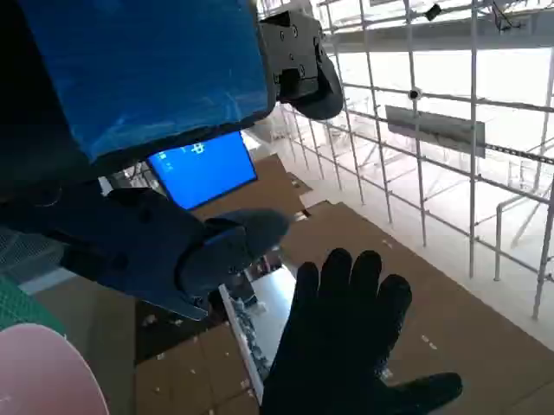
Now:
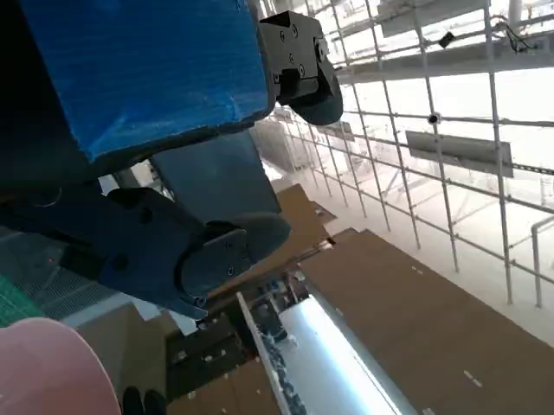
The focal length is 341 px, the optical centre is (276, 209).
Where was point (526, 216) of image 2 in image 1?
[493, 195]
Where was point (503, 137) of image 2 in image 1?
[479, 116]
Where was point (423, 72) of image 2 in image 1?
[407, 45]
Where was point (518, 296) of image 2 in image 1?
[479, 271]
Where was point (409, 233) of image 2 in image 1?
[382, 207]
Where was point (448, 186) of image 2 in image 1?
[423, 163]
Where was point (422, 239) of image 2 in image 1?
[394, 214]
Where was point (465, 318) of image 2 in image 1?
[428, 290]
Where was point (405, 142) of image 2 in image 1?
[384, 117]
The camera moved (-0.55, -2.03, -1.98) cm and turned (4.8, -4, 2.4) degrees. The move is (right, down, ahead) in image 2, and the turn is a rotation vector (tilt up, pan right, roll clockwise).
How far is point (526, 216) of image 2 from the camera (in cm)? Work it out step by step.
Match in image 1: (493, 195)
Lens distortion: small
With the camera's turn undone = (493, 195) rotated by (-4.8, 4, -2.4) degrees = (528, 214)
Disparity in x = 528 - 526 = 2 px, too small to triangulate
Depth ≈ 269.0 cm
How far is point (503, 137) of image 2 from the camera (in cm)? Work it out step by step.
Match in image 1: (479, 116)
Lens distortion: small
With the camera's turn undone = (479, 116) rotated by (-4.8, 4, -2.4) degrees = (504, 134)
Disparity in y = 134 - 137 = -3 px, too small to triangulate
Depth ≈ 265.3 cm
